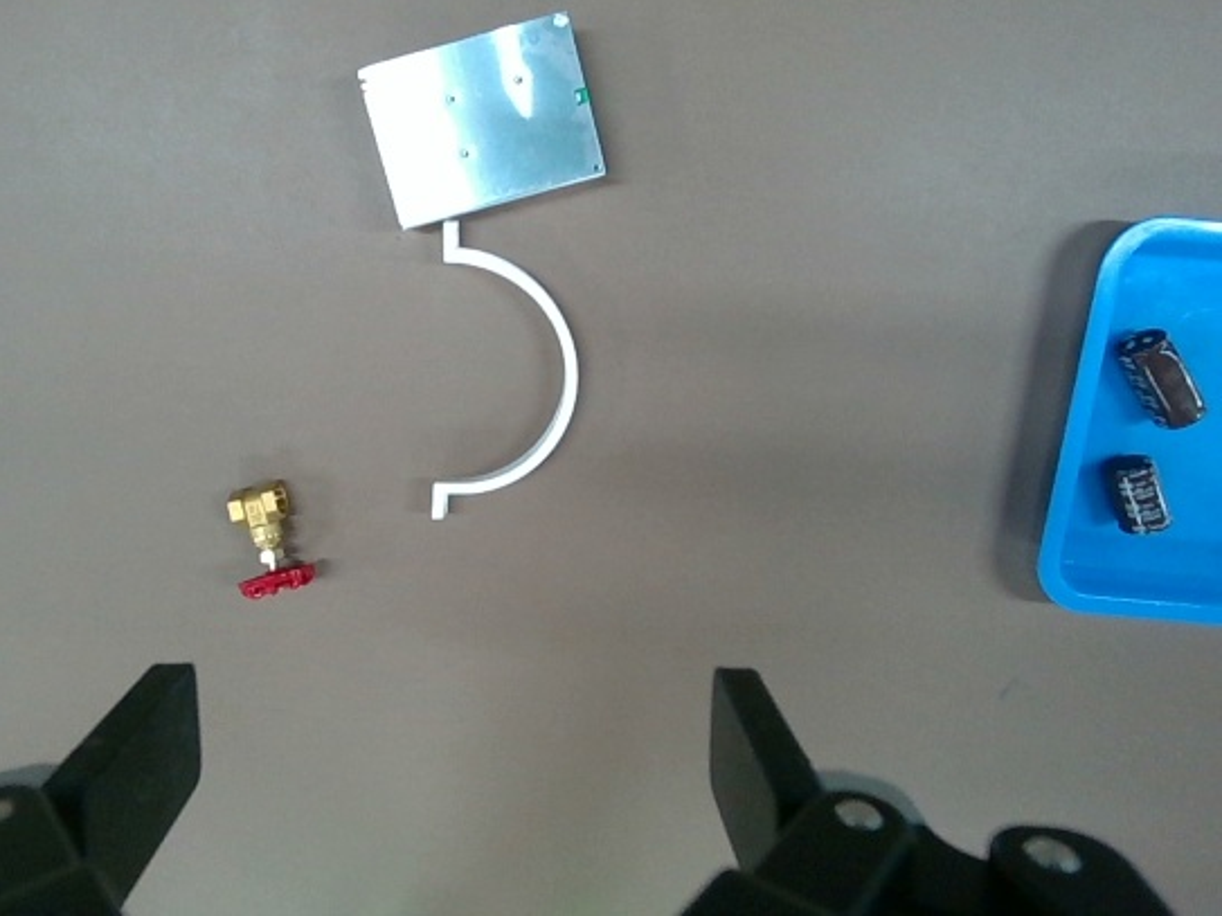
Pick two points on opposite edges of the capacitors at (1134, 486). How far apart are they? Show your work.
Actual size ≈ 5.2 cm
Endpoints: (1125, 458), (1150, 533)
Size in pixels = √((1150 − 1125)² + (533 − 458)²) = 79 px
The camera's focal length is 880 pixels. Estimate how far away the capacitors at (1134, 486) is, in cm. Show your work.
Depth = focal length × actual size ÷ size in pixels = 880 × 5.2 ÷ 79 = 57.9 cm
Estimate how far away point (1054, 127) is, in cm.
55.4
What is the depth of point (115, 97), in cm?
56.4
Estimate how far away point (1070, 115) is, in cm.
55.3
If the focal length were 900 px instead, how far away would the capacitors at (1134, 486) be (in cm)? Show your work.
Depth = focal length × actual size ÷ size in pixels = 900 × 5.2 ÷ 79 = 59.2 cm
